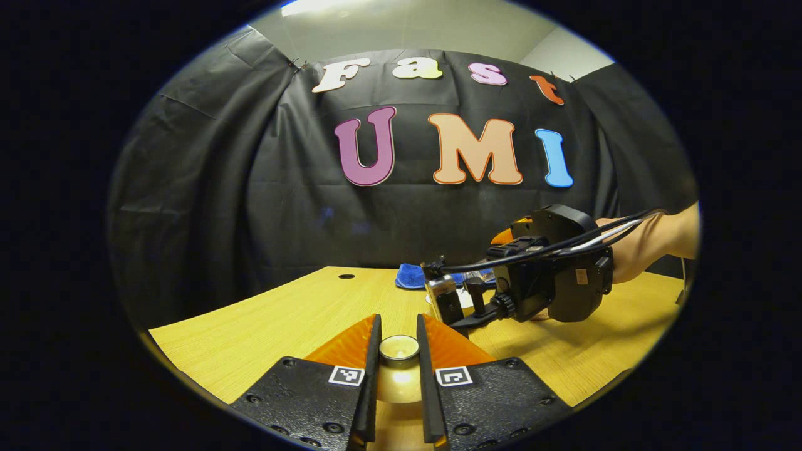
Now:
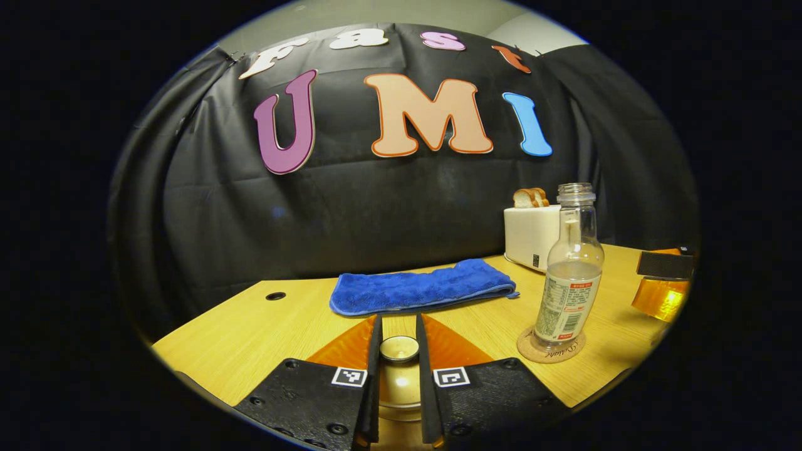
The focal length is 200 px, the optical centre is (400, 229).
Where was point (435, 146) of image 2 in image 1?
[478, 178]
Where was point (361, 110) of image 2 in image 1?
[425, 143]
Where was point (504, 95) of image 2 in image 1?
[536, 132]
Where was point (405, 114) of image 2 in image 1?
[458, 151]
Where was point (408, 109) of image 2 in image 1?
[460, 147]
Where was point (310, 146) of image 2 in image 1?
[390, 170]
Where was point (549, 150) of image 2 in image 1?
[570, 182]
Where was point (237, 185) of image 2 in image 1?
[319, 188]
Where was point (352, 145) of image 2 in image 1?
[417, 171]
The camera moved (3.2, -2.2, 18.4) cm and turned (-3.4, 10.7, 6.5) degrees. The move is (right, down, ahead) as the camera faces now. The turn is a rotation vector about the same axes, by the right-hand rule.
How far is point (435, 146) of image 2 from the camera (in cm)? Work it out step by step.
Same point in image 1: (478, 178)
Lens distortion: too large to triangulate
Depth by eye ≈ 45.7 cm
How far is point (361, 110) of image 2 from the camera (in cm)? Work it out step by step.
Same point in image 1: (425, 143)
Lens distortion: too large to triangulate
Depth by eye ≈ 42.8 cm
